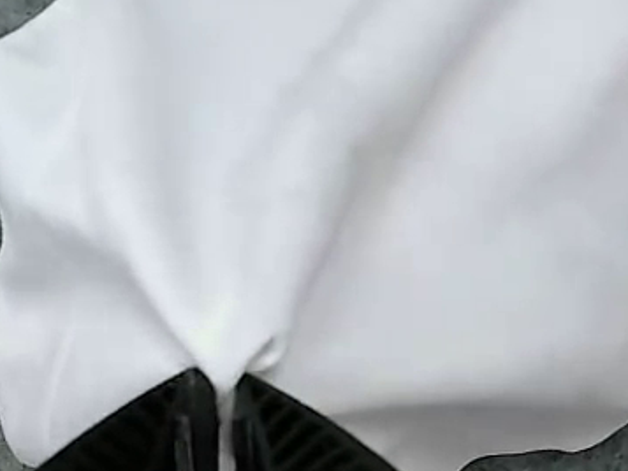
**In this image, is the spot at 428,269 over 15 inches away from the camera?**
No

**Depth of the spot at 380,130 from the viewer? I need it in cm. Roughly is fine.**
The spot at 380,130 sits about 16 centimetres away.

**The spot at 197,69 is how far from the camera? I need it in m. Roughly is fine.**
The camera is 0.16 metres from the spot at 197,69.

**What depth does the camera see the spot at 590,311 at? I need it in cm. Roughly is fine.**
18 centimetres or so.

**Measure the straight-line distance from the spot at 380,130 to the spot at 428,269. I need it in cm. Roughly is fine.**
Estimated: 3 centimetres.

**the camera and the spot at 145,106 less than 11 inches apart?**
Yes

